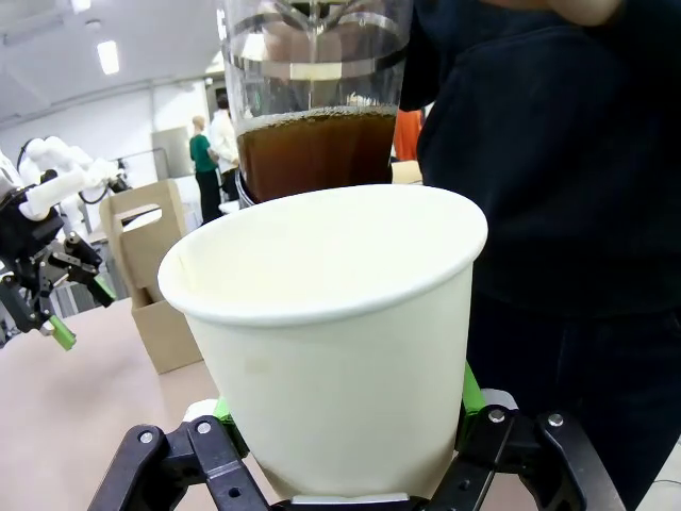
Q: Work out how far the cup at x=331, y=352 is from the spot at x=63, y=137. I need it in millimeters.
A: about 6722 millimeters
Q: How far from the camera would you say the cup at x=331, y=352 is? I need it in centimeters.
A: about 7.1 centimeters
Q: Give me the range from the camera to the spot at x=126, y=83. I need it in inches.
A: about 189.2 inches
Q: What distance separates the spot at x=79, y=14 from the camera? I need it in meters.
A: about 2.102 meters
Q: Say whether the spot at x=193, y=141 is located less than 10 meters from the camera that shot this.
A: yep
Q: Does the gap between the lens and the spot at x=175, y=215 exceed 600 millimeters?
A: nope
